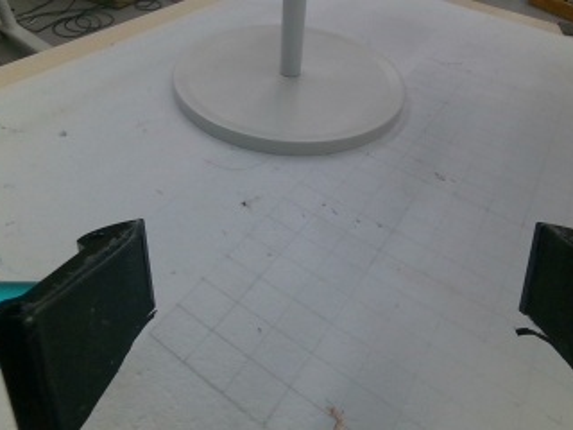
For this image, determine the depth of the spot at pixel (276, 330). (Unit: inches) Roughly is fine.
8
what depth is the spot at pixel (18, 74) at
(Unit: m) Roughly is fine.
0.35
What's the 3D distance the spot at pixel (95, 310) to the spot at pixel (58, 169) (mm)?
236
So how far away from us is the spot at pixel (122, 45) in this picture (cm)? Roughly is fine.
40
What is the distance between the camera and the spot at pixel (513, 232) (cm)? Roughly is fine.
25
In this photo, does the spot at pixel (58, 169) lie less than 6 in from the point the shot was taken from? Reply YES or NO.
NO
